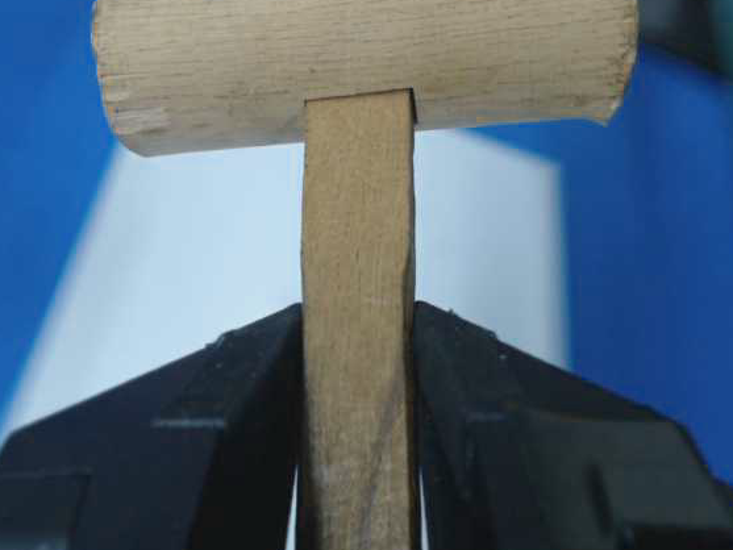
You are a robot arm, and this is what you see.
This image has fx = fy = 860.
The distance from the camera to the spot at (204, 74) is 14.1 centimeters.
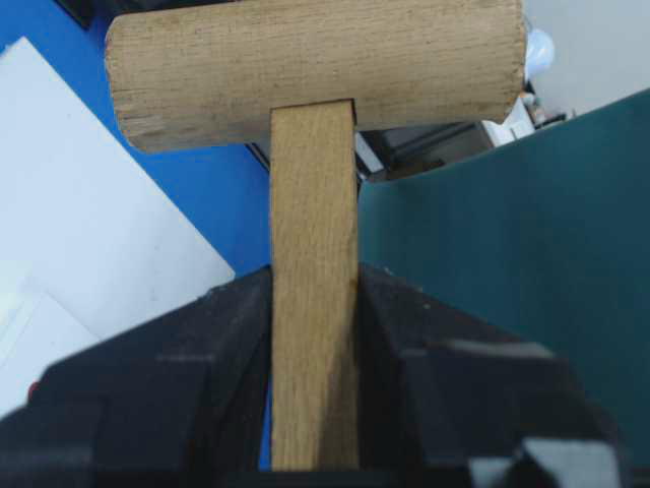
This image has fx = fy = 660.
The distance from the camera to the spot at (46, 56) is 45.2 centimeters.
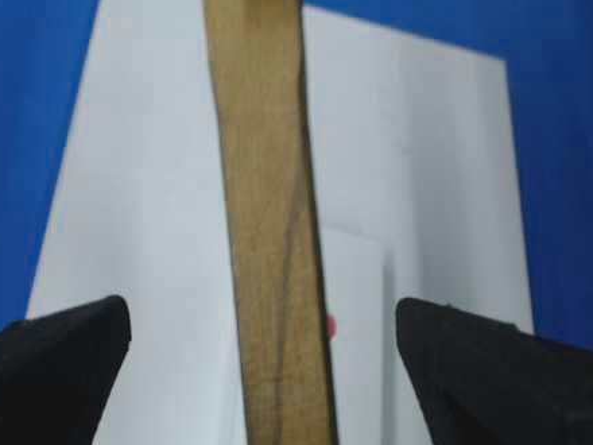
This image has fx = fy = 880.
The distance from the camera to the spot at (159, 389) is 34.3 centimeters.
